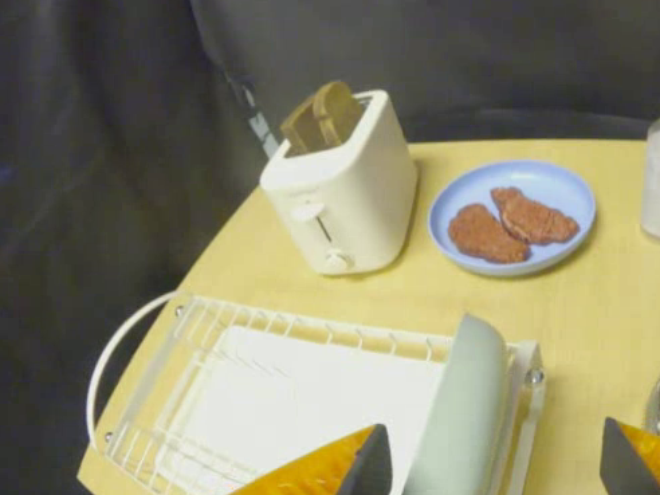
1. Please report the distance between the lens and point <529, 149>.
25.1in
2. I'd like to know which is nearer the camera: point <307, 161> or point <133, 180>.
point <307, 161>
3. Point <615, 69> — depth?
22.7in
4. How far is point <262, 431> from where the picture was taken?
17.4in
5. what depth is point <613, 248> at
16.5in
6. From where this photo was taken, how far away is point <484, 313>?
17.3in
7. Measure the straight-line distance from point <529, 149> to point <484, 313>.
14.3in
